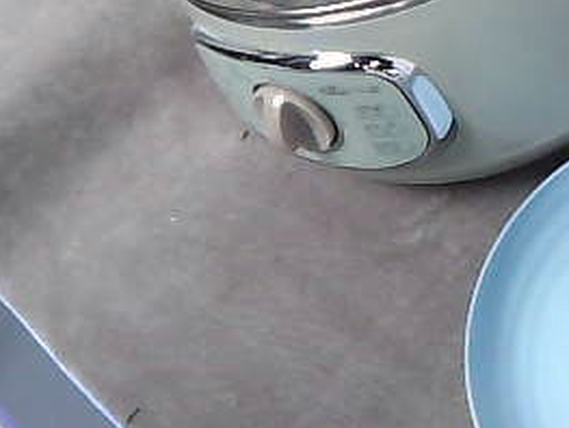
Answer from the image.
Looking through the camera, point [100, 65] is about 61.8 centimeters away.
Between point [446, 217] and point [399, 1], the greater distance from the camera belongs to point [446, 217].
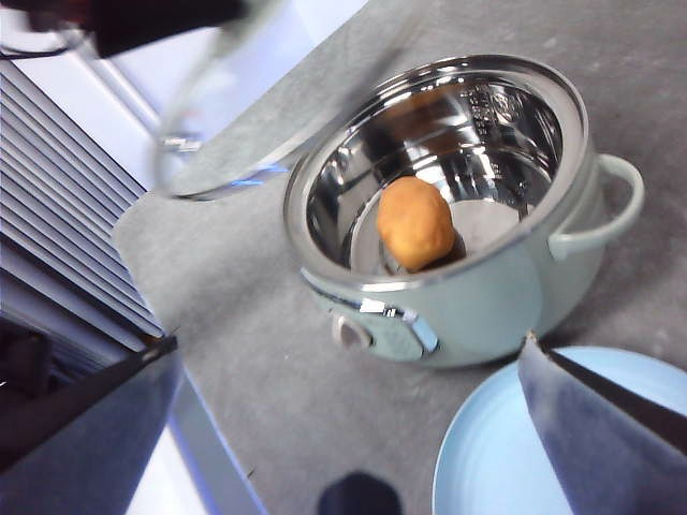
Looking through the camera, point [345, 31] is about 87.1 centimeters away.
Between point [140, 117] and the potato at [415, 221], the greater distance from the camera belongs to point [140, 117].
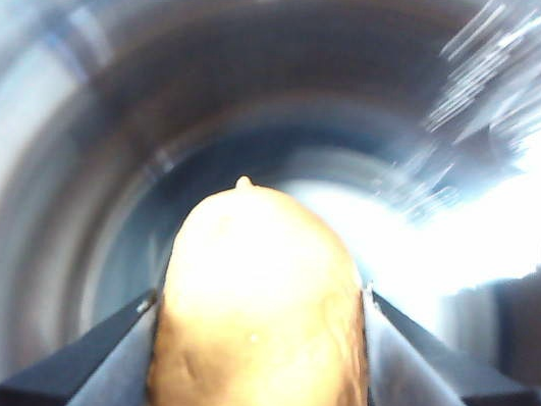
Looking through the camera, point [159, 260] is about 20.1 centimeters away.
Between the orange-brown potato at [256, 316] and point [367, 323], the greater distance from the camera belongs to point [367, 323].
